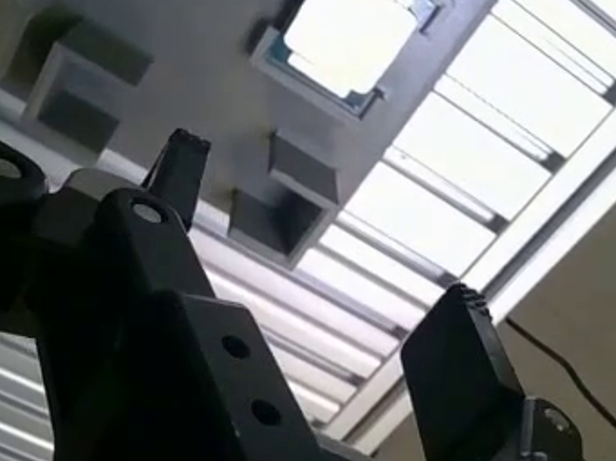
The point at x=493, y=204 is 0 mm above the table.
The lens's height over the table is 303 mm.
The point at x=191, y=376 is 243 mm above the table.
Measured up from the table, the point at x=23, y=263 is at 220 mm.
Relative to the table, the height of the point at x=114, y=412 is 238 mm.
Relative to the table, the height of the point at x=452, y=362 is 197 mm.
